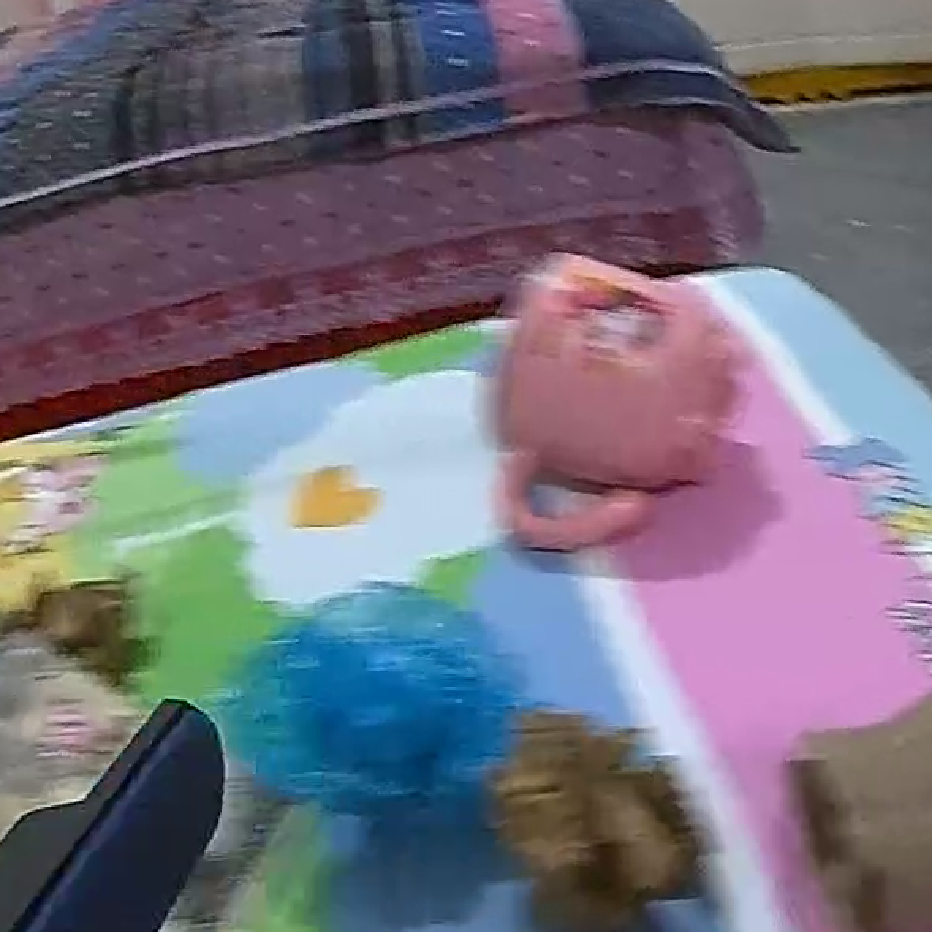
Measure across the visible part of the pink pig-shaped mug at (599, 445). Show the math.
Actual size: about 9.9 cm
Edges: (571, 553), (644, 278)
Size in pixels = sqrt((644 - 571)^2 + (553 - 278)^2) = 285 px
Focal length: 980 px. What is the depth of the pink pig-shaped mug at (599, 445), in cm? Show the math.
Distance from the camera = focal length * actual size / size in pixels = 980 * 9.9 / 285 = 34.0 cm
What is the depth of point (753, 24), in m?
2.413
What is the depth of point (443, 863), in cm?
23.9
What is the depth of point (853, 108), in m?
2.455
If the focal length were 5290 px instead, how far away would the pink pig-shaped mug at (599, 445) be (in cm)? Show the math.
Distance from the camera = focal length * actual size / size in pixels = 5290 * 9.9 / 285 = 183.8 cm
